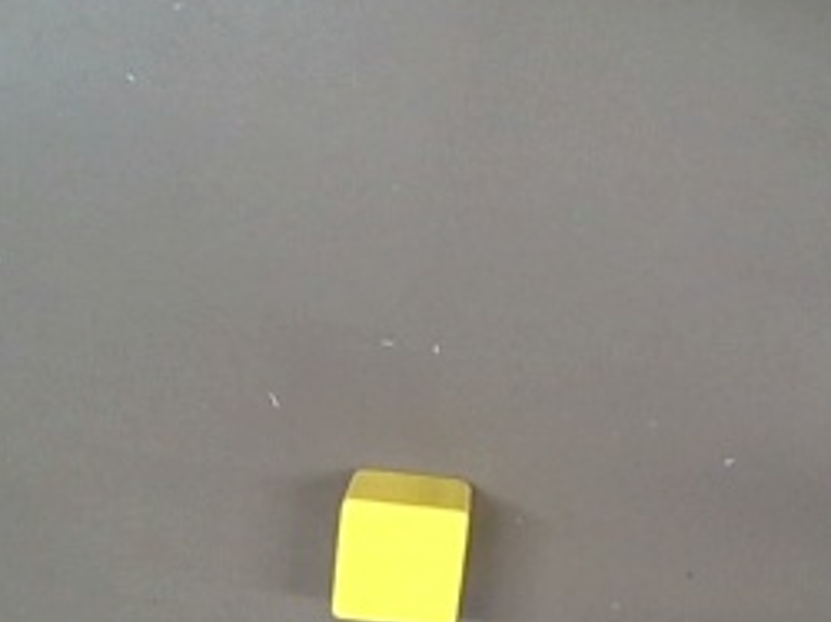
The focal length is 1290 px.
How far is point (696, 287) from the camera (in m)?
0.53
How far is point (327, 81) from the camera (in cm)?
51.9
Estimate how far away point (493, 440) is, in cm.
54.4
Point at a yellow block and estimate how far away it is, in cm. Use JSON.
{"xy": [407, 523], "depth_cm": 49.7}
